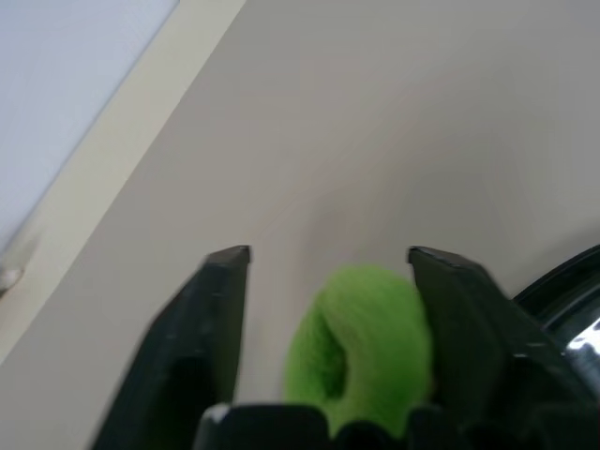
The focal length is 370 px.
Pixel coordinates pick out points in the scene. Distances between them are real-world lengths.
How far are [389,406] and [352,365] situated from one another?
1.1cm

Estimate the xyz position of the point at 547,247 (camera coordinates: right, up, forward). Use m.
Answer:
(0.078, -0.007, 0.115)

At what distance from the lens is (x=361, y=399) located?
0.08m

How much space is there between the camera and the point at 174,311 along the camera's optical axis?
0.227ft

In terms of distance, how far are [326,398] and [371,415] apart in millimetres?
13

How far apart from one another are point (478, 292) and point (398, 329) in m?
0.02

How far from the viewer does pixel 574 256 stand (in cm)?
10.9

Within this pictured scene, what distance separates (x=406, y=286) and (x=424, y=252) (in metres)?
0.01

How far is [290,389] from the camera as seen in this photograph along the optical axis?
0.316ft

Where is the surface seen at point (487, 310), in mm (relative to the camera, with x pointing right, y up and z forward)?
(34, -15, 67)

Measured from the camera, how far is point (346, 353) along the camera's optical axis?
0.09 m

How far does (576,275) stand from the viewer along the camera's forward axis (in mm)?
105

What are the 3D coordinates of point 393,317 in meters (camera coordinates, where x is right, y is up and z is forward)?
(0.020, -0.020, 0.080)

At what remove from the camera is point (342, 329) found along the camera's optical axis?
0.09 m

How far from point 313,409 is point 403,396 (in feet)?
0.09

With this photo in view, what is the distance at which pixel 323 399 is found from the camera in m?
0.09

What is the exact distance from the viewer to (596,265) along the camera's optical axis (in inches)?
4.04

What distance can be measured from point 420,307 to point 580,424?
0.04 m
